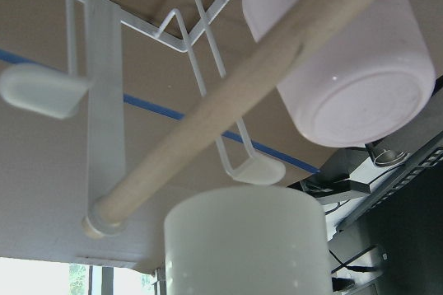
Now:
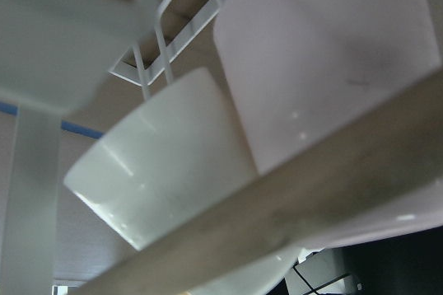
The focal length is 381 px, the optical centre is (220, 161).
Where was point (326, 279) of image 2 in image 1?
[353, 253]
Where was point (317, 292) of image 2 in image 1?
[346, 265]
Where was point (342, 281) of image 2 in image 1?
[369, 254]
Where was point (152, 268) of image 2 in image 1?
[214, 97]
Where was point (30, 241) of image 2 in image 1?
[107, 148]
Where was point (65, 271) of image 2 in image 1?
[107, 249]
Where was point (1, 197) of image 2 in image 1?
[57, 167]
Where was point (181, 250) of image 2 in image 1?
[234, 77]
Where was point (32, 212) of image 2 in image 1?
[107, 129]
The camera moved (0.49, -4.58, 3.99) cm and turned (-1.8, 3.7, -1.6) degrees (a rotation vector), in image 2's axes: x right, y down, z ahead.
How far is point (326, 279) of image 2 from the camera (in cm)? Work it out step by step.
Match in image 1: (353, 253)
Lens distortion: small
With the camera's turn undone = (353, 253) rotated by (1.8, -3.7, 1.6) degrees = (323, 242)
Parallax in y = 242 - 279 = -37 px
Pixels from centre = 242 - 161 = 81 px
Depth = (focal length * move down - pixels from centre * move ahead) / parallax = (381 * (-4.58) - 81 * 3.99) / (-37) = (-1744.98 - 323.19) / (-37) = -2068.17 / (-37) = 55.9 cm
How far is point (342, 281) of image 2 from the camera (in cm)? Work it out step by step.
Match in image 1: (369, 254)
Lens distortion: small
With the camera's turn undone = (369, 254) rotated by (1.8, -3.7, 1.6) degrees = (338, 243)
Parallax in y = 243 - 281 = -38 px
Pixels from centre = 243 - 161 = 82 px
Depth = (focal length * move down - pixels from centre * move ahead) / parallax = (381 * (-4.58) - 82 * 3.99) / (-38) = (-1744.98 - 327.18) / (-38) = -2072.16 / (-38) = 54.5 cm
